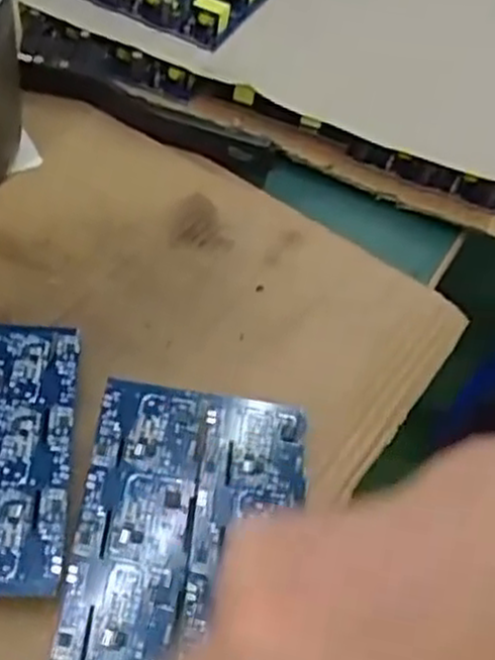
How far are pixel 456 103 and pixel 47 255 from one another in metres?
0.878

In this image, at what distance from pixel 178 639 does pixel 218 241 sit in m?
0.233

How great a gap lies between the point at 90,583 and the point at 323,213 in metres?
0.291

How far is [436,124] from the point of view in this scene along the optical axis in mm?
1202

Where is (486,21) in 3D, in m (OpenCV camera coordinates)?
(0.283, -0.371, 0.998)

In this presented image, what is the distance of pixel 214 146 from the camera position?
0.497 meters

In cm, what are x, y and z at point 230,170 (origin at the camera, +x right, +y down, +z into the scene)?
(-1.2, -10.1, 50.2)

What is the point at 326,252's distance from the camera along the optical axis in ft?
1.532

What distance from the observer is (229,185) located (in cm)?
48.9

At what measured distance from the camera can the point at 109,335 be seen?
410 mm

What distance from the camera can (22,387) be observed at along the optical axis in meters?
0.356

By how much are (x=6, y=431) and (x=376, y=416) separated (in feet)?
0.607

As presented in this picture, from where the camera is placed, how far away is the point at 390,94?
109.6 cm

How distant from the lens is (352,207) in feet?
1.670

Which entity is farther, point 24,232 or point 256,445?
point 24,232

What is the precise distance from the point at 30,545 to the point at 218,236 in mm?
217

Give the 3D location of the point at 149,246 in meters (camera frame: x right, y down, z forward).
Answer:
(-0.058, -0.047, 0.446)

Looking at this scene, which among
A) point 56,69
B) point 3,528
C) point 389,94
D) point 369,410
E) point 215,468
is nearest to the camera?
point 3,528

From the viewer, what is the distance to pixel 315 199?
509mm

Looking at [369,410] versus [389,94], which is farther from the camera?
[389,94]

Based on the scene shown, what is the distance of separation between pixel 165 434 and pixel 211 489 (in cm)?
3.4

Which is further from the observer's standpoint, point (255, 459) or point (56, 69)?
point (56, 69)

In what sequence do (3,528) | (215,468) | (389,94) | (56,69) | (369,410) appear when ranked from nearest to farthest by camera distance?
(3,528) < (215,468) < (369,410) < (56,69) < (389,94)
